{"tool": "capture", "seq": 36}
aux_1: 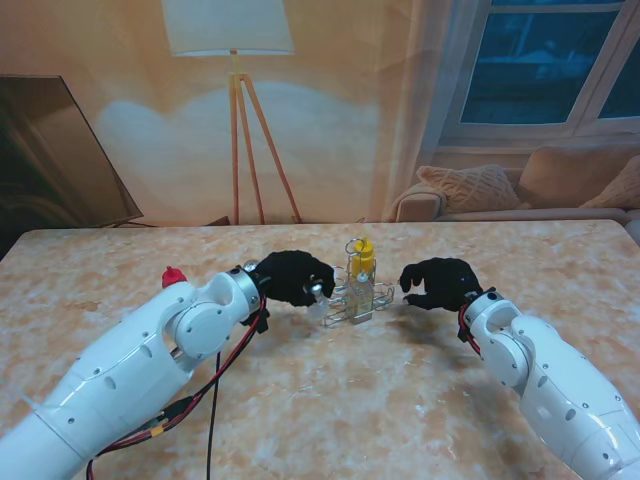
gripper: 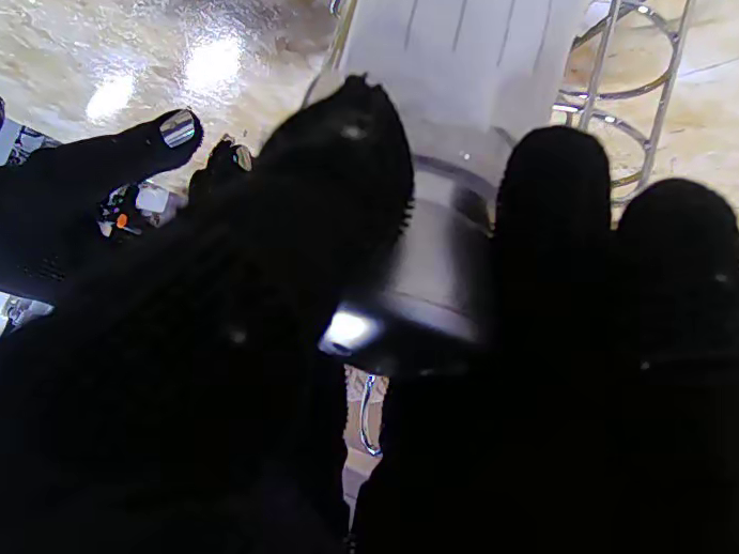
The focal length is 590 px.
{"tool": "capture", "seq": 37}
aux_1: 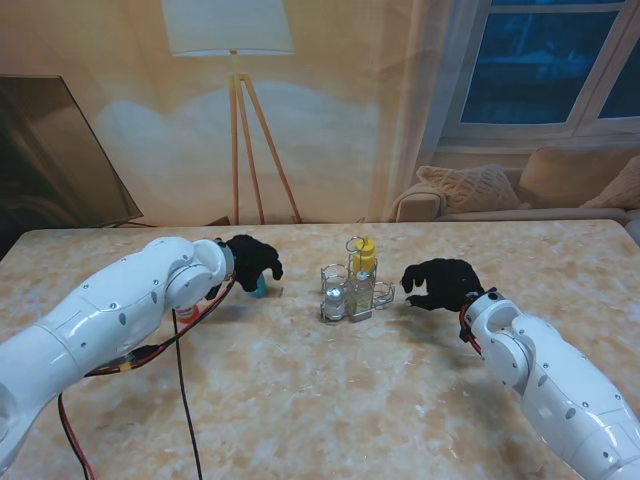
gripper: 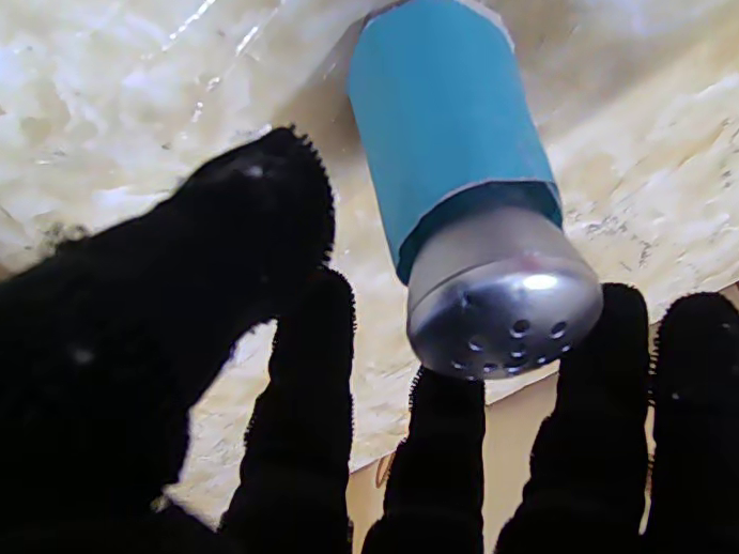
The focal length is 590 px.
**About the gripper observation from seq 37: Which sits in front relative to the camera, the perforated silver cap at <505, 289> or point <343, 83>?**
perforated silver cap at <505, 289>

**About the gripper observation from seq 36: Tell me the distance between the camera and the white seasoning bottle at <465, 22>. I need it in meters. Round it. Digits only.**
0.13

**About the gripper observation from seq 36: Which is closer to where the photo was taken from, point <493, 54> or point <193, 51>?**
point <493, 54>

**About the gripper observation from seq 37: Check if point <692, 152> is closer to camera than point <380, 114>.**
No

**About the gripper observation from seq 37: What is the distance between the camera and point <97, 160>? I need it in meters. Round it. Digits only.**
0.17

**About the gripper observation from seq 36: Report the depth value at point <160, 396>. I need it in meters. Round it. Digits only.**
0.06

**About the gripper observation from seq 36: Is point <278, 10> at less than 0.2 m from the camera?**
No

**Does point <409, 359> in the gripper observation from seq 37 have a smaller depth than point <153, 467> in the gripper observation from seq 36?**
No

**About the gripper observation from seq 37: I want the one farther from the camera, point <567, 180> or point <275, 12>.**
point <567, 180>

